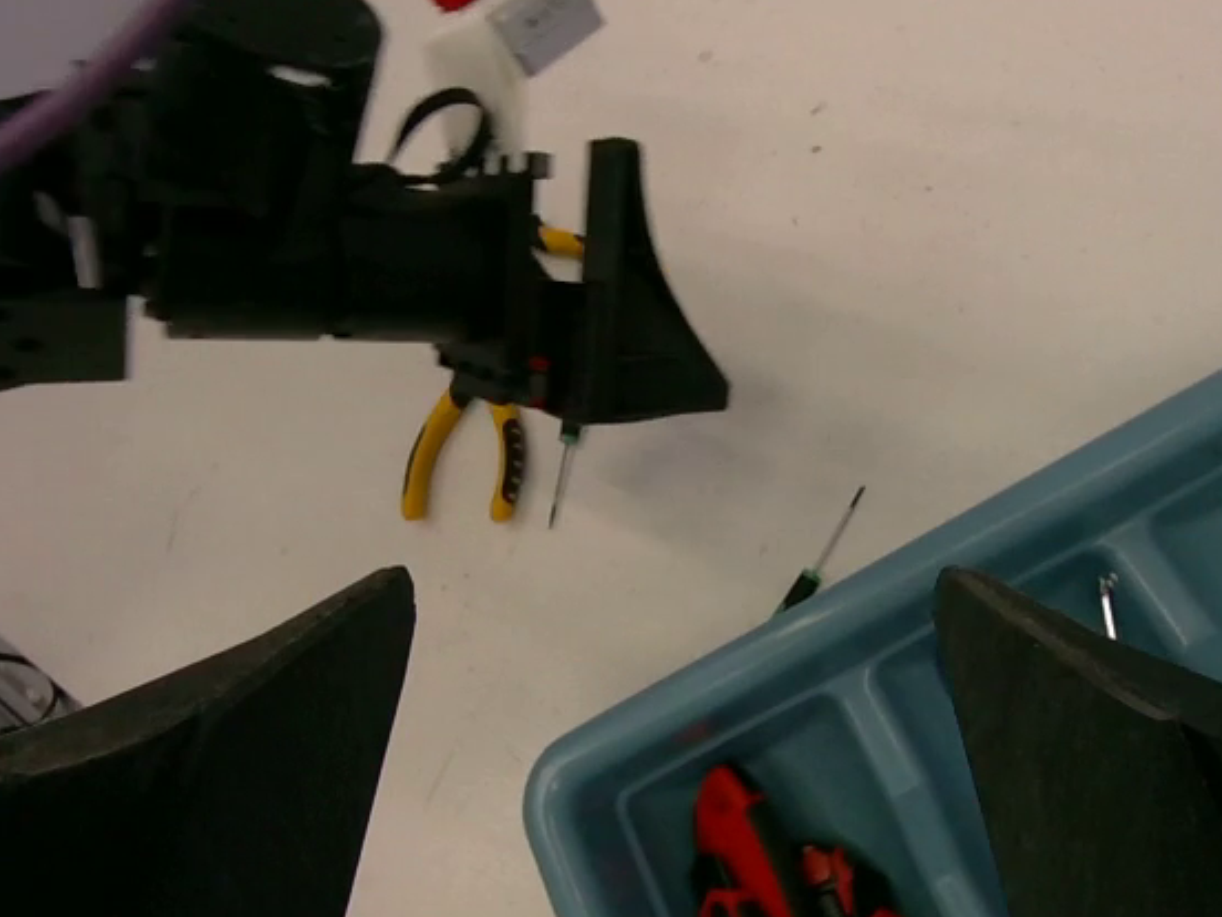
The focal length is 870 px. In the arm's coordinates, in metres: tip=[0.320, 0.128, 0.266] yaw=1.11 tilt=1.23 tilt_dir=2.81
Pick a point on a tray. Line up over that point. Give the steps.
Tray: at (625, 796)
Where the gripper would land: (859, 702)
Error right in the picture ≈ -0.098 m
Error up in the picture ≈ -0.034 m
Picture right, in the arm's axes = (cos(yaw), sin(yaw)) = (cos(1.11), sin(1.11)) = (0.445, 0.896)
Picture up, in the arm's axes = (-sin(yaw), cos(yaw)) = (-0.896, 0.445)
Move = error right × picture right + error up × picture up = -0.098 × (0.445, 0.896) + (-0.034) × (-0.896, 0.445) = (-0.013, -0.103) m
Target = tip + move = (0.320, 0.128) + (-0.013, -0.103) = (0.307, 0.025) m
Length of the move = √((-0.013)² + (-0.103)²) = 0.104 m
Lined up before the move (within 0.02 m)? 0.104 ≥ 0.02, so no
